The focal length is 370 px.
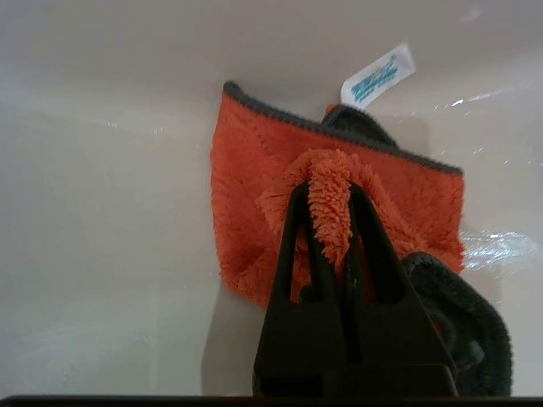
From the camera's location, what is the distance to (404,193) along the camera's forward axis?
165 mm

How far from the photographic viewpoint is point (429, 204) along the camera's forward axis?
0.544 feet

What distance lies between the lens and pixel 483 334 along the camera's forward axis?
133 mm

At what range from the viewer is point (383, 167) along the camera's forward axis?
0.165m
